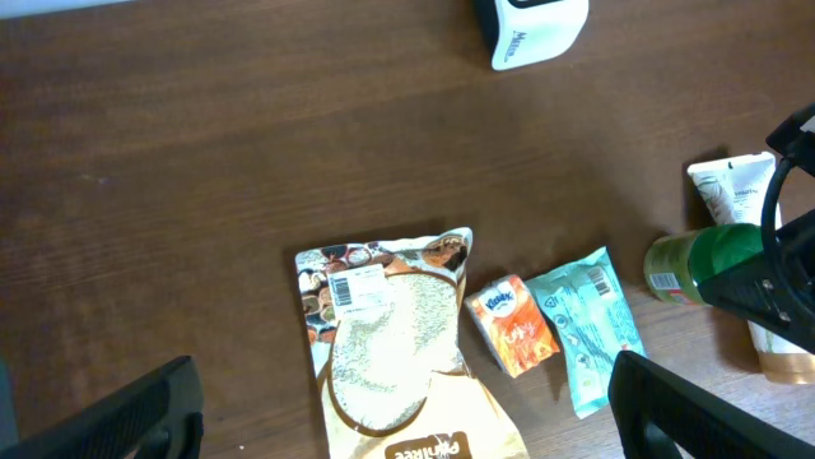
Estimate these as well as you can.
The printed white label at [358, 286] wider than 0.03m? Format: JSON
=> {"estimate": true}
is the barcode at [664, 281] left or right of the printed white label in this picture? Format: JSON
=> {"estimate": "right"}
